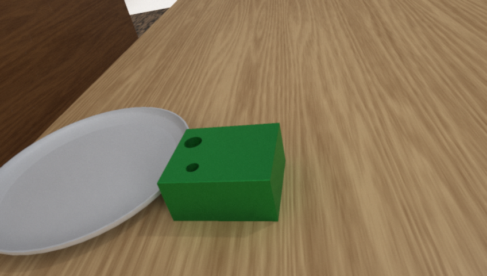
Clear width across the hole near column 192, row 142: 1.7 cm
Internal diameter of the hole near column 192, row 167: 1.1 cm
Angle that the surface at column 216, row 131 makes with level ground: 0 degrees
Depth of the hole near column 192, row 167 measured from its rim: 0.8 cm
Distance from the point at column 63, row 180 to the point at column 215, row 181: 21.2 cm
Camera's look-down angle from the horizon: 33 degrees
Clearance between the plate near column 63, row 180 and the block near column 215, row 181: 0.6 cm
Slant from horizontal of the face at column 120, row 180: 0 degrees
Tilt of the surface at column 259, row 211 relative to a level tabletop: 90 degrees
